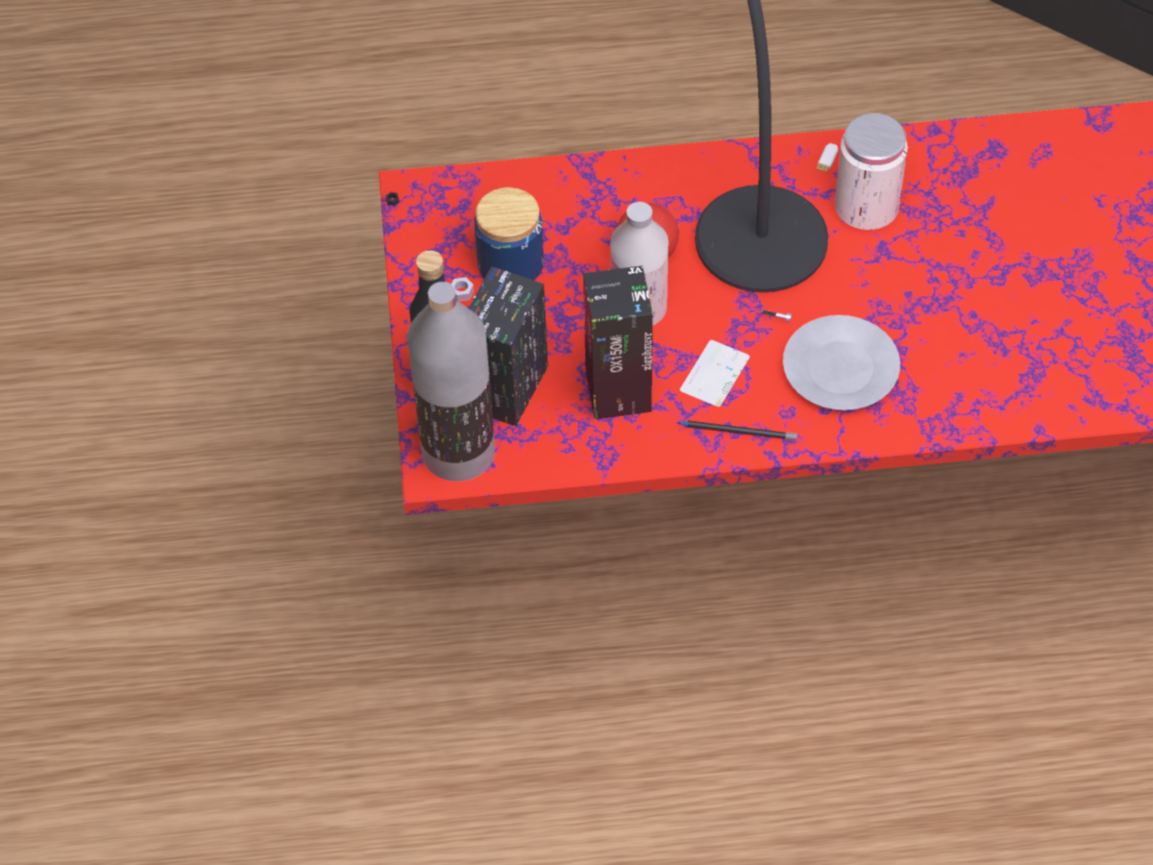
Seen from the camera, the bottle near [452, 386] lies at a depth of 276 cm.
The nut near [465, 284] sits 308 cm from the camera.
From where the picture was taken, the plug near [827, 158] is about 318 cm away.
